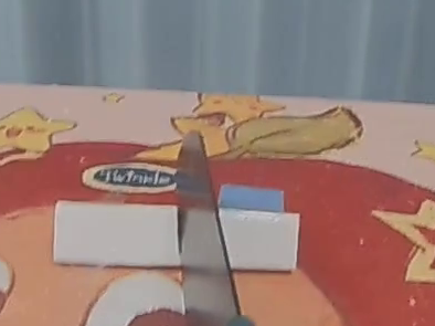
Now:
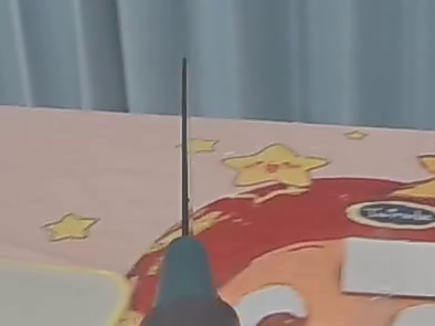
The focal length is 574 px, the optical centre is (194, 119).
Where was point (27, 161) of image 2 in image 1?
out of view
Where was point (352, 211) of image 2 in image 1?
[87, 175]
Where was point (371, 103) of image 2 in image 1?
[160, 69]
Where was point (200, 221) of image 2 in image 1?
out of view
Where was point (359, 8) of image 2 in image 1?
out of view
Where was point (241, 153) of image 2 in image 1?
out of view
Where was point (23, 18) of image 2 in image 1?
out of view
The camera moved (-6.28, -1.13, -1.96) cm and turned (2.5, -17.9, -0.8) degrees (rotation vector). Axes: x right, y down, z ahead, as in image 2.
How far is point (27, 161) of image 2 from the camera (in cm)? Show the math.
Same point in image 1: out of view, so can't triangulate
Estimated depth ≈ 50.0 cm
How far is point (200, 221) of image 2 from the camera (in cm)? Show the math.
Same point in image 1: out of view, so can't triangulate
Estimated depth ≈ 38.3 cm
